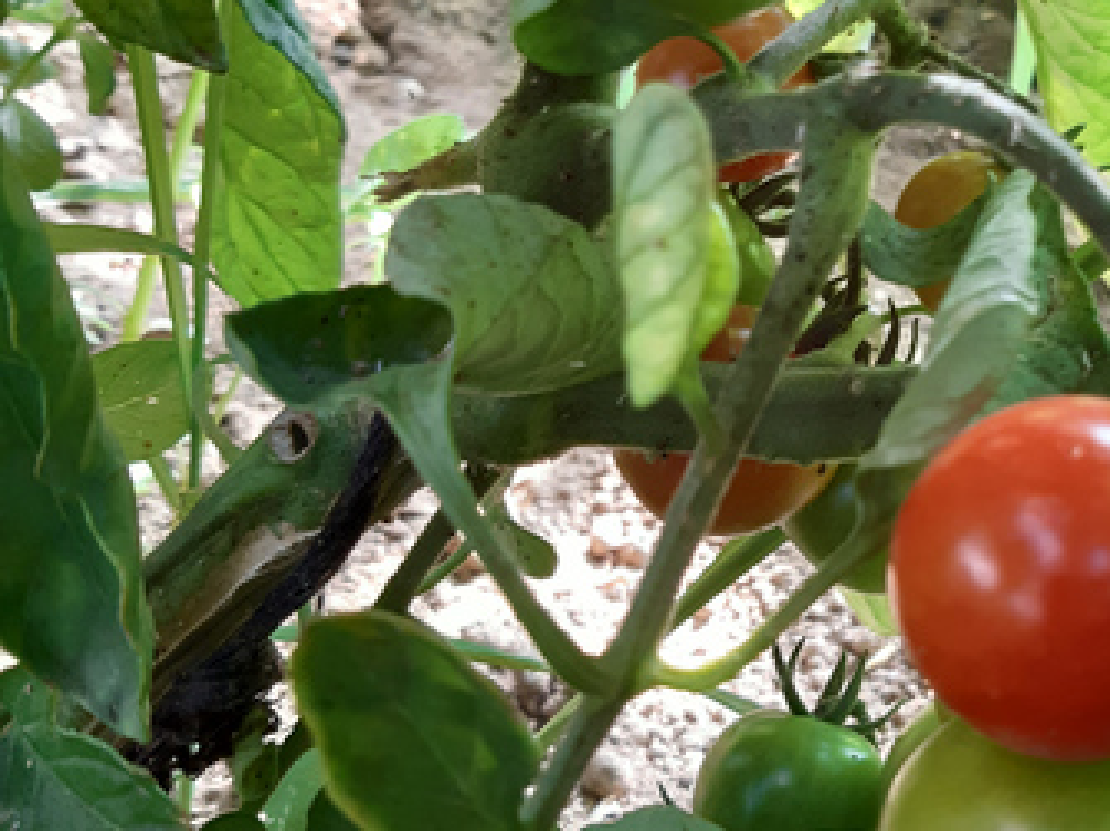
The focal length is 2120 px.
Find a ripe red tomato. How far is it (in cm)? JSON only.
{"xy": [1061, 577], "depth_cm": 16.0}
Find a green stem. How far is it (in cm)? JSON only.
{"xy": [207, 223], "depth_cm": 27.0}
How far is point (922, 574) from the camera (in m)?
0.164
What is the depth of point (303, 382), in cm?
18.1
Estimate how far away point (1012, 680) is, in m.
0.161
